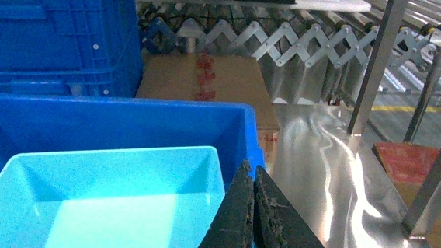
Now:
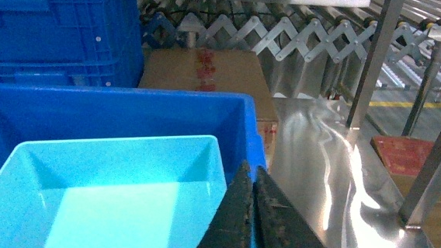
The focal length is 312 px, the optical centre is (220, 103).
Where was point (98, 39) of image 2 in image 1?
[95, 46]
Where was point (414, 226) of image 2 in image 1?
[419, 237]
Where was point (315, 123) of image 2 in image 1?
[316, 129]
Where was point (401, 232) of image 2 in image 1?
[404, 242]
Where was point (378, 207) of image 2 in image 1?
[381, 216]
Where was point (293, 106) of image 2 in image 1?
[293, 112]
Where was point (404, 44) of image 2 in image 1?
[406, 49]
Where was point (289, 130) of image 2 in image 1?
[290, 137]
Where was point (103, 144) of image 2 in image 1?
[100, 155]
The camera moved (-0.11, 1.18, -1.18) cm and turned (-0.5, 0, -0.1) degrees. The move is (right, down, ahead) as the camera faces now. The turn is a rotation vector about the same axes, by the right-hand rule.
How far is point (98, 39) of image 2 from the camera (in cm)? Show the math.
Match in image 1: (95, 46)
Lens distortion: small
With the camera's turn undone = (95, 46) rotated by (0.5, 0, 0.1) degrees = (95, 43)
Parallax in y = 43 − 39 = 4 px, too small to triangulate
Depth ≈ 65.2 cm
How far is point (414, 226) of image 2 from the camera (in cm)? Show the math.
Match in image 1: (419, 237)
Lens distortion: small
With the camera's turn undone = (419, 237) rotated by (0.5, 0, 0.1) degrees = (418, 234)
Parallax in y = 234 − 226 = 8 px, too small to triangulate
Depth ≈ 73.6 cm
